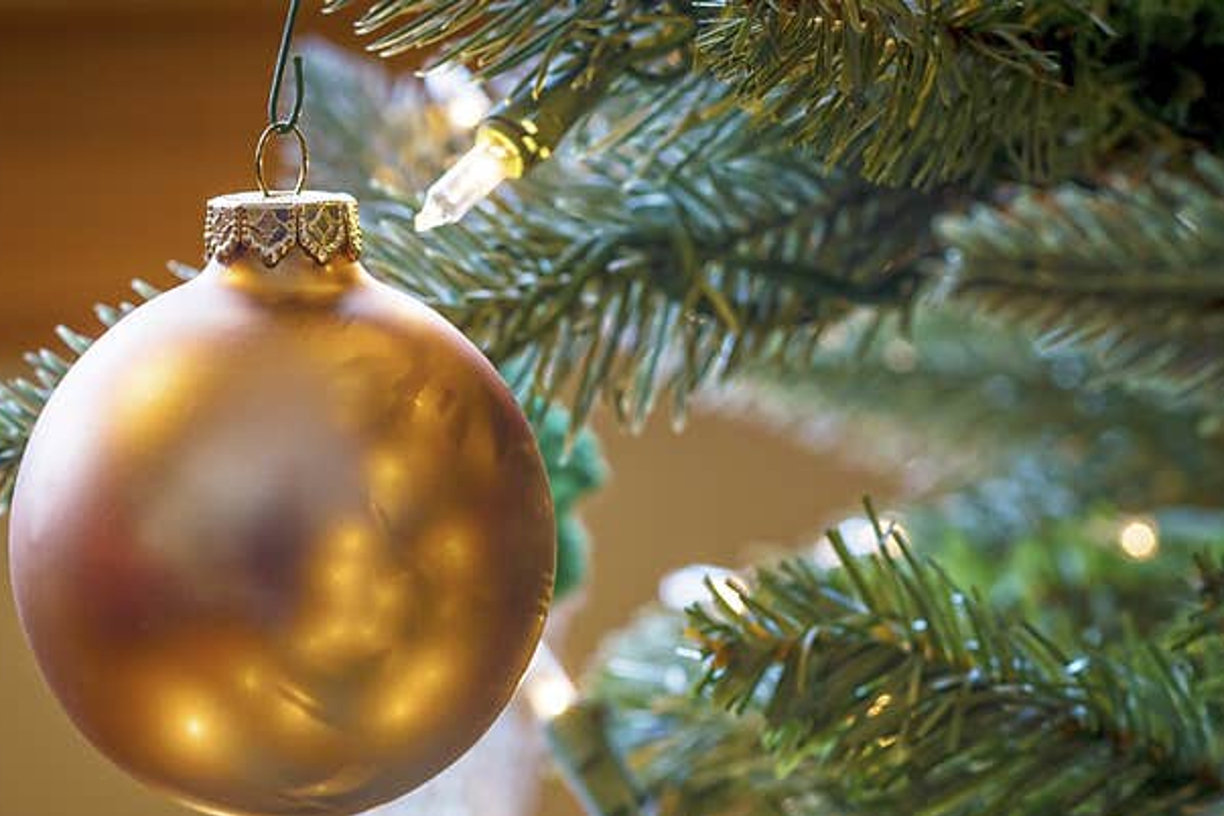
### Which has the larger distance to the camera, the decorative gold crown on ornament or the spot at pixel (855,252)?
spot at pixel (855,252)

### For this image, determine the depth of the gold christmas ornament ball. (in cm) A rough figure will do. Number only.
35

### Checking: how far is the decorative gold crown on ornament at pixel (281,226) from the spot at pixel (778,201), in cm? A rough figure will do. Number only.
11

### Checking: how far is the spot at pixel (473,281) from my camera right now, in cm? A rough figure will do. Number only.
43

### Roughly how far is the gold christmas ornament ball at pixel (285,528) from the spot at pixel (400,3) in the actual scene, in cm? A rough figure will do. Number only.
8

### Depth reading at the spot at pixel (778,201), in cm? A rough figure will do. Number only.
45

### From where this photo was taken, how far away is the spot at pixel (400,3), in cm? A rough figure will do. Number only.
38

